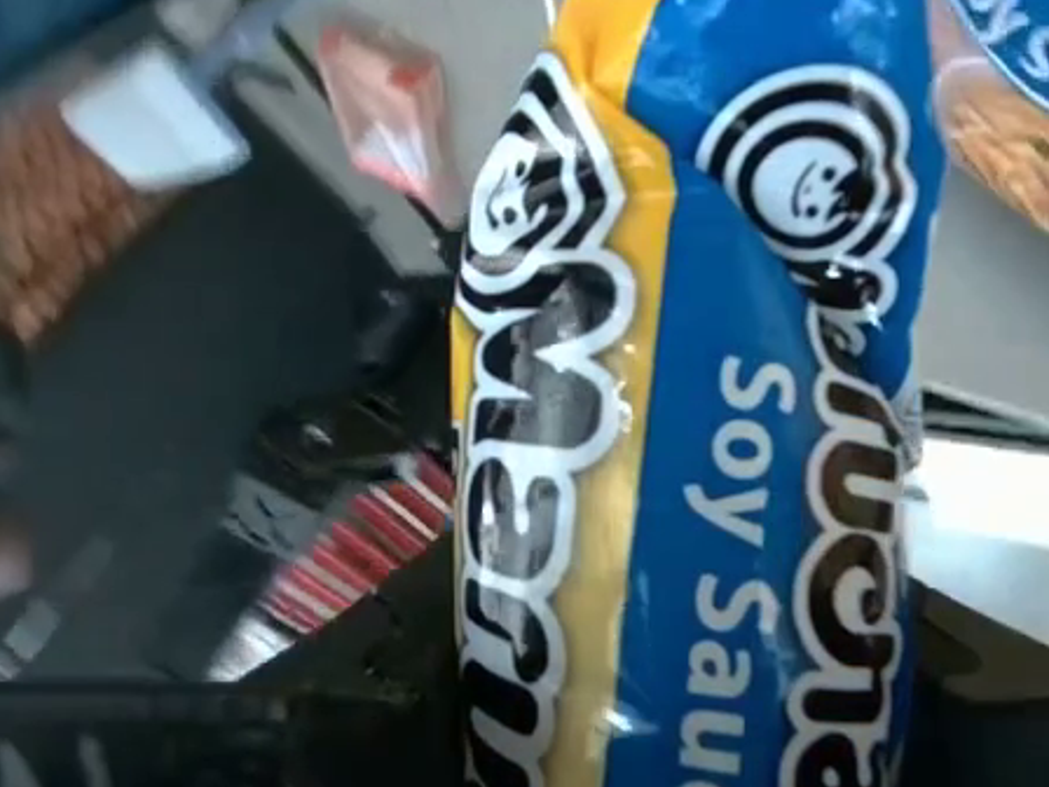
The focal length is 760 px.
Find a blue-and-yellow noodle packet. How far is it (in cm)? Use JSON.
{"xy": [691, 284], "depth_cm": 6.0}
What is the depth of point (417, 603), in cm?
7.1
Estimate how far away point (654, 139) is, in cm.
6.3
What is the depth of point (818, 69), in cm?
6.0
